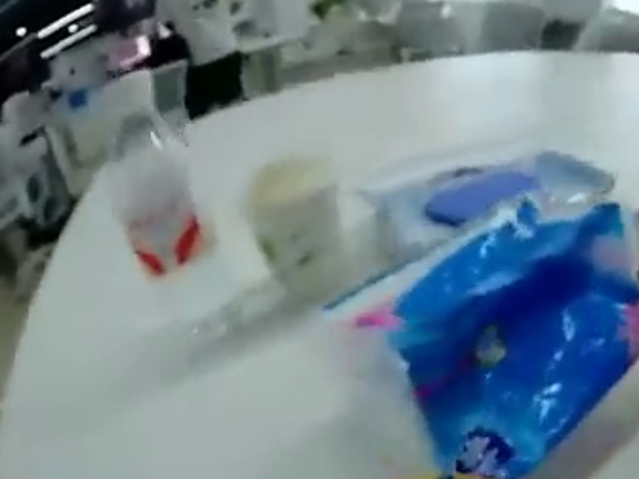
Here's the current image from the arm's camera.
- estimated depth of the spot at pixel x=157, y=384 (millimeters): 248
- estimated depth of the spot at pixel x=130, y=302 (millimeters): 340
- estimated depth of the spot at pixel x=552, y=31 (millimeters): 1973
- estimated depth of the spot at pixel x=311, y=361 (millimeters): 232
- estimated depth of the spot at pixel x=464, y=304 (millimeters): 138
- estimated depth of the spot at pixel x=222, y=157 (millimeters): 603
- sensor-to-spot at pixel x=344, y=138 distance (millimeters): 542
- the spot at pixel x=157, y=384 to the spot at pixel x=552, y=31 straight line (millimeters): 2659
